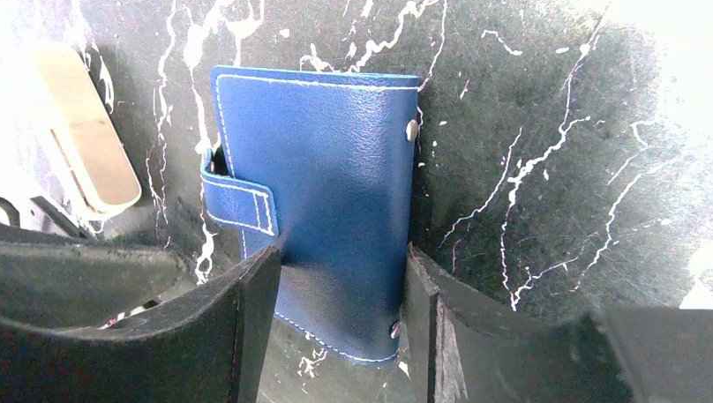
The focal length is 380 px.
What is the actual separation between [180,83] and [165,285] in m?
0.102

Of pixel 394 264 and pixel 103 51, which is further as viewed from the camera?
pixel 103 51

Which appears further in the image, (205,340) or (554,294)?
(554,294)

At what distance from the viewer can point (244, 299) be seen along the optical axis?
0.326 ft

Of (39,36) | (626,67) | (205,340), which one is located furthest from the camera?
(39,36)

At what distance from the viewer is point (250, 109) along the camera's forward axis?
5.21 inches

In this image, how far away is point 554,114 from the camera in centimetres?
11.2

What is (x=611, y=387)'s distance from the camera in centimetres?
3.4

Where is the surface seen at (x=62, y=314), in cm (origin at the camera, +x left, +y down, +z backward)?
(11.8, 4.5, -15.1)

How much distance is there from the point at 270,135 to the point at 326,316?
7.1 centimetres

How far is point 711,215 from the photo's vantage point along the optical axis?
0.099 metres

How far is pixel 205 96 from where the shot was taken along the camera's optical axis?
0.619 feet

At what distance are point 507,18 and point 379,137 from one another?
0.166ft

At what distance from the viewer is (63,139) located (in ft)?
0.730

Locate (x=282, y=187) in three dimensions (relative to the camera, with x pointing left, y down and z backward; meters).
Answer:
(0.026, -0.005, -0.136)

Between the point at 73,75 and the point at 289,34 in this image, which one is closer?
the point at 289,34

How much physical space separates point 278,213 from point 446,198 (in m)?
0.062

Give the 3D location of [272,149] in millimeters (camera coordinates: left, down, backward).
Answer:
(29, -18, -133)

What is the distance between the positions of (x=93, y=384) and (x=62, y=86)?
241 mm

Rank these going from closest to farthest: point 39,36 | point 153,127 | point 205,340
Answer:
point 205,340
point 153,127
point 39,36

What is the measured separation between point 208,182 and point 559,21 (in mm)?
132

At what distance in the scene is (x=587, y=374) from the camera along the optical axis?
37mm

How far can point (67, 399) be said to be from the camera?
43 millimetres
